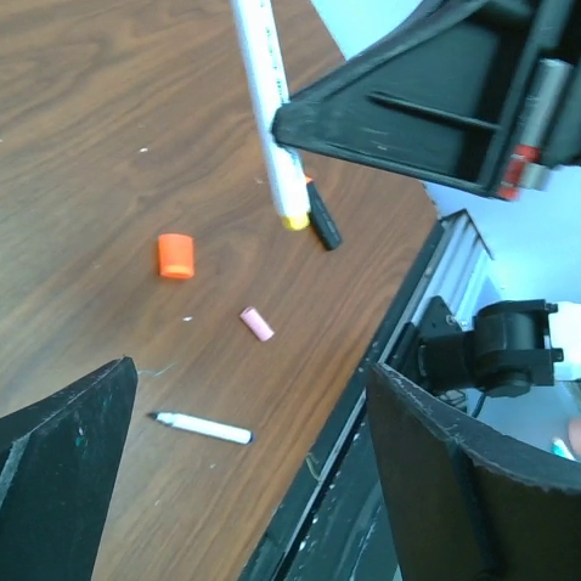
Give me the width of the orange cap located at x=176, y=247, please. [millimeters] Roughly 26 millimeters.
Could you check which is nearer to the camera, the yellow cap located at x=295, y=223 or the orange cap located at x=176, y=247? It's the yellow cap.
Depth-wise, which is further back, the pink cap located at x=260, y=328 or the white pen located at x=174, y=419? My answer is the pink cap.
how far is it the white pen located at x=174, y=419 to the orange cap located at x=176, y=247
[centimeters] Roughly 12.6 centimeters.
